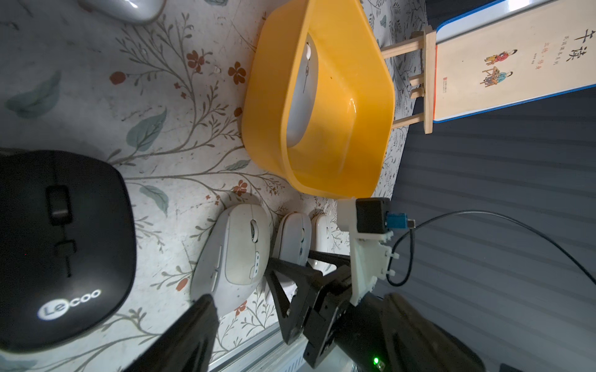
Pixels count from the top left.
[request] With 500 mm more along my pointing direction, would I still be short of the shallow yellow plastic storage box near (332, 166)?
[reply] No
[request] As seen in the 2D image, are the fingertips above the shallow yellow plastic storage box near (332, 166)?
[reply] No
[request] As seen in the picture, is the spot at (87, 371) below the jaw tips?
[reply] Yes
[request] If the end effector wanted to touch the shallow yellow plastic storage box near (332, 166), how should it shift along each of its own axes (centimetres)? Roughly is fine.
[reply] Right 6 cm; down 3 cm; forward 24 cm
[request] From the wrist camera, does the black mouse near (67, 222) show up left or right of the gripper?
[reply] Left
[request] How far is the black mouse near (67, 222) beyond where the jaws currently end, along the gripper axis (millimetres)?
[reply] 17 mm
